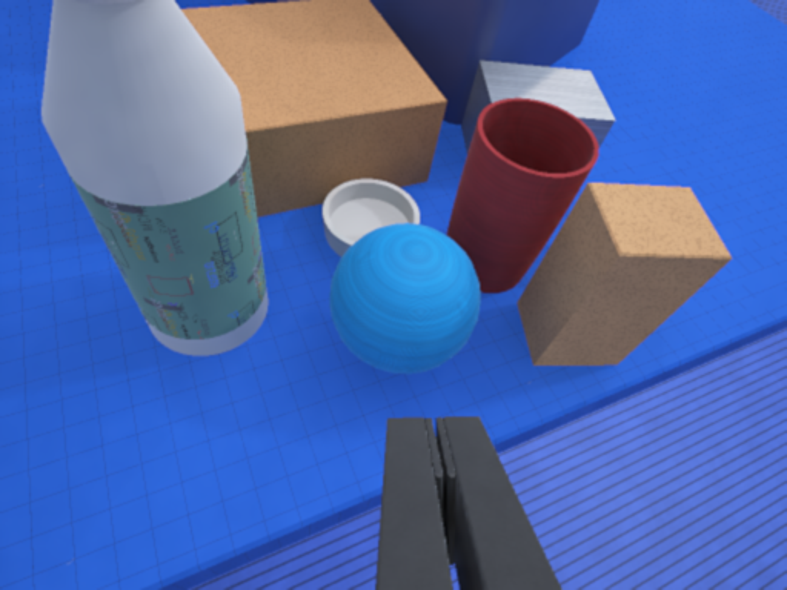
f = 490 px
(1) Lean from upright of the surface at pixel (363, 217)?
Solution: 90°
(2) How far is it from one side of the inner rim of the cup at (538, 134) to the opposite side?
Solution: 50mm
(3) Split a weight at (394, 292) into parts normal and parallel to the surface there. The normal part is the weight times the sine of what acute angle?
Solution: 54°
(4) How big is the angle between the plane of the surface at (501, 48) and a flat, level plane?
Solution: 90°
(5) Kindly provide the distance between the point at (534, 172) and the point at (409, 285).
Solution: 69mm
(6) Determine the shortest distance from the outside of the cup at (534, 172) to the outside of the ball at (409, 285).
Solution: 16mm
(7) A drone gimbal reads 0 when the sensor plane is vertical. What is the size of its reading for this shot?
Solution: 54°
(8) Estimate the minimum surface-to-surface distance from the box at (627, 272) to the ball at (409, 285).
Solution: 35mm
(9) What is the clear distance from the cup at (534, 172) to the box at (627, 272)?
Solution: 6mm
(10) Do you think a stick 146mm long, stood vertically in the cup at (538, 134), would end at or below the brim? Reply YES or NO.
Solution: NO
